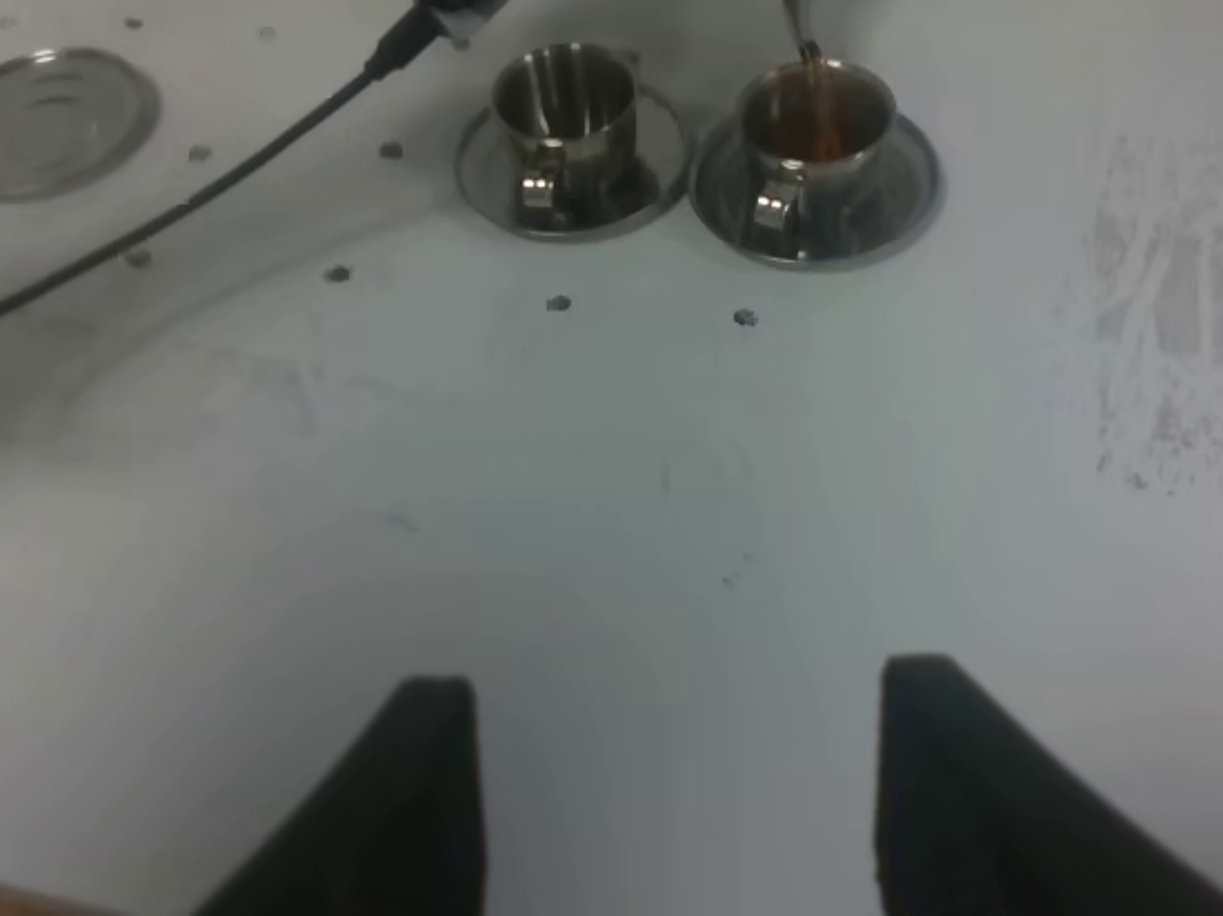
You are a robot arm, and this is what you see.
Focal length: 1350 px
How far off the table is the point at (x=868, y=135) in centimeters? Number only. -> 3.0
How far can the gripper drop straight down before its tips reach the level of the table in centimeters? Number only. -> 24.7
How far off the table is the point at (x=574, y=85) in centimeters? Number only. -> 3.1
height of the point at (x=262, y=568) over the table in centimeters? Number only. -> 0.0
